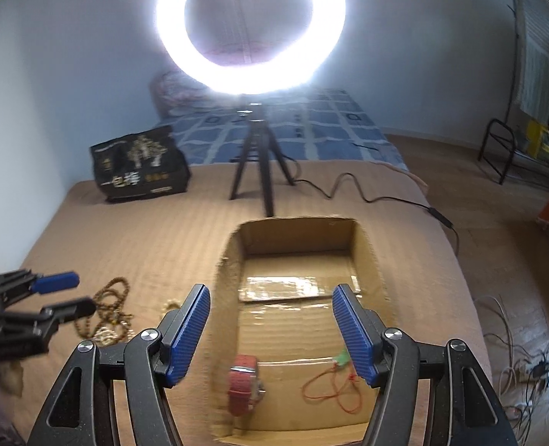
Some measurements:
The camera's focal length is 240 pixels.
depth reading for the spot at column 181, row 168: 463 mm.
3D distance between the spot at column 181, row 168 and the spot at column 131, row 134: 138 mm.
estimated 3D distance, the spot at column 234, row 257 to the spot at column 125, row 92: 960 mm.
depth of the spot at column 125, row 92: 753 mm.
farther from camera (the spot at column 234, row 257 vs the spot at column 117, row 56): The spot at column 117, row 56.
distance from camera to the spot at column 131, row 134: 409 mm.
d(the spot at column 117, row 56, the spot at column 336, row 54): 1237 mm.
